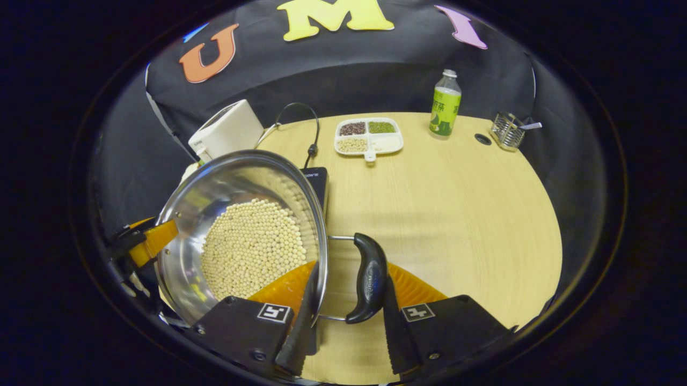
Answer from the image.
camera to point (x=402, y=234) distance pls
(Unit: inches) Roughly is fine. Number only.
10
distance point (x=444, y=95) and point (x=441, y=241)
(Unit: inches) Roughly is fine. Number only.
13
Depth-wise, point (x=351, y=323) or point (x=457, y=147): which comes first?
point (x=351, y=323)
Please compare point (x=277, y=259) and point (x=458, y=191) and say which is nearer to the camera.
point (x=277, y=259)
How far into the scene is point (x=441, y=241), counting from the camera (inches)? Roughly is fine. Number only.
9
